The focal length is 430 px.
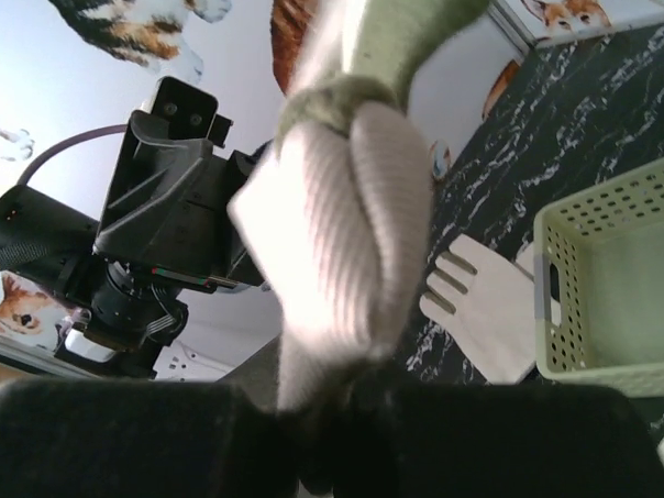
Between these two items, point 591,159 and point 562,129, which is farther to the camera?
point 562,129

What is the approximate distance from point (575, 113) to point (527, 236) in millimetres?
221

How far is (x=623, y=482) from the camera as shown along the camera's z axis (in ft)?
0.094

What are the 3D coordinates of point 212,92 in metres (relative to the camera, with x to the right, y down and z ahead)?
(-0.207, -0.271, 0.746)

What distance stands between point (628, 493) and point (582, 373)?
0.410 meters

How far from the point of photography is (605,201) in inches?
18.38

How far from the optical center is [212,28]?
0.717 metres

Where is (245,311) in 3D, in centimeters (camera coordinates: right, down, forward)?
(-17.4, 12.7, 87.2)

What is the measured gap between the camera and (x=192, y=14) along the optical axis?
70.2cm

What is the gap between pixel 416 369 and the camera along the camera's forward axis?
25.83 inches

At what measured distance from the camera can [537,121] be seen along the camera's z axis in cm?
72.8

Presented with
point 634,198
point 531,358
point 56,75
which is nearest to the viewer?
point 634,198

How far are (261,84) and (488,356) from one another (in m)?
0.584

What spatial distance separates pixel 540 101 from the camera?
2.454ft

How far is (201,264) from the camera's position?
0.238m

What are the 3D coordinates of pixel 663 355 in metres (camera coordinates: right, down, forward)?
(0.310, 0.100, 0.398)

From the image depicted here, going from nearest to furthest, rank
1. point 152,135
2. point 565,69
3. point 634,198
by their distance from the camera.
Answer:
point 152,135
point 634,198
point 565,69

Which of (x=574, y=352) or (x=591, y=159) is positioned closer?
(x=574, y=352)

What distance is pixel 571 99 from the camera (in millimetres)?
690

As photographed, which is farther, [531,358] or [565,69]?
[565,69]

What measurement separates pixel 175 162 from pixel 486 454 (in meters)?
0.192

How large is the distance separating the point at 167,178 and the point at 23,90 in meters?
0.647

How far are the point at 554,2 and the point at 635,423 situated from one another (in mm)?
942
